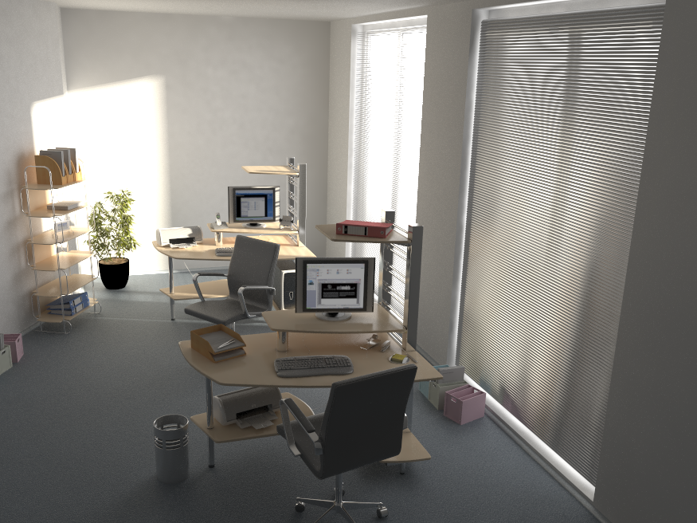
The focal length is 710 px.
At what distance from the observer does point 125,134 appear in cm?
811

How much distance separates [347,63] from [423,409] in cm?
430

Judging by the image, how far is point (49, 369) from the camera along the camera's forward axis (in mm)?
5893

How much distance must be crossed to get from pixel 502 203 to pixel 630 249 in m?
1.45

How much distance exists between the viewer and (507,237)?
5081 mm

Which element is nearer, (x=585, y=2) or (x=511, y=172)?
(x=585, y=2)

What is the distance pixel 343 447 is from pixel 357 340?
1.23 metres

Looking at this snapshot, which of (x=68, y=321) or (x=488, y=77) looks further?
(x=68, y=321)

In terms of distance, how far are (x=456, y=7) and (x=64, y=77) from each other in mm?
4344

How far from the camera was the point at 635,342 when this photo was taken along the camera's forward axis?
377 cm

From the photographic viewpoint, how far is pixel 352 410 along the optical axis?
3.50 meters

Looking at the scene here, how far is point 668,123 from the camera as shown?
11.3 feet

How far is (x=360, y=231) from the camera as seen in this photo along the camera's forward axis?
4448mm

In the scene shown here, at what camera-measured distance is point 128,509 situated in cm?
408

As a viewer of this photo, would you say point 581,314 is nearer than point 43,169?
Yes

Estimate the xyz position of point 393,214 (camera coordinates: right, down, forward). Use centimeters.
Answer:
(31, -32, 482)

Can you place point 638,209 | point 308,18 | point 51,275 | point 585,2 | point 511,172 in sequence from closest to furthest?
1. point 638,209
2. point 585,2
3. point 511,172
4. point 51,275
5. point 308,18

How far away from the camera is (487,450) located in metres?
4.82

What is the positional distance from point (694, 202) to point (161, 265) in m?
6.60

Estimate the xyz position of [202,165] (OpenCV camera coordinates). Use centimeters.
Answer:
(-174, -115, 848)

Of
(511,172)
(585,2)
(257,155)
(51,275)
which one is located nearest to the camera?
(585,2)

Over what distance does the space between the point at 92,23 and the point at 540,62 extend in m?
5.26

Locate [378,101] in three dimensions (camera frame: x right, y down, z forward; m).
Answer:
(0.31, -1.65, 7.35)
